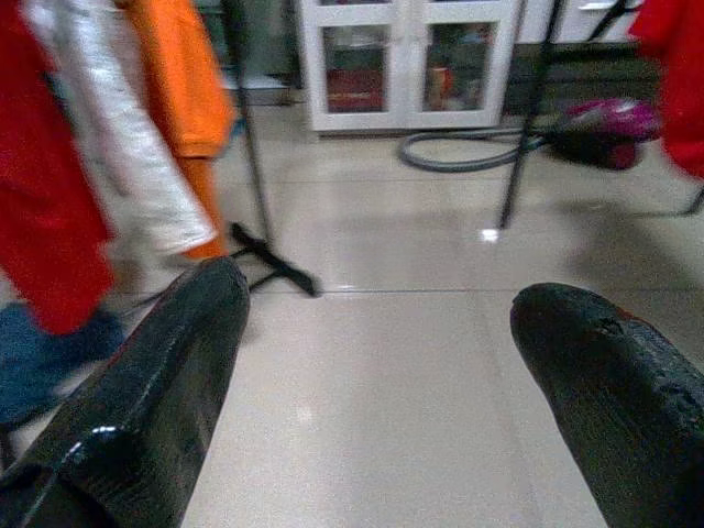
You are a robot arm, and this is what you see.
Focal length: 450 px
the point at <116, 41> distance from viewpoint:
0.58m
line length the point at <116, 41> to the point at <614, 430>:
0.70m
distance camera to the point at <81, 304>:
0.83m
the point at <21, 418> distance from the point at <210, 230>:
0.55m
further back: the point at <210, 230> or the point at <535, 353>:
The point at <210, 230>
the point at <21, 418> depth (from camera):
0.84m
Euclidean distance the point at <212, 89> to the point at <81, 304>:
0.48m
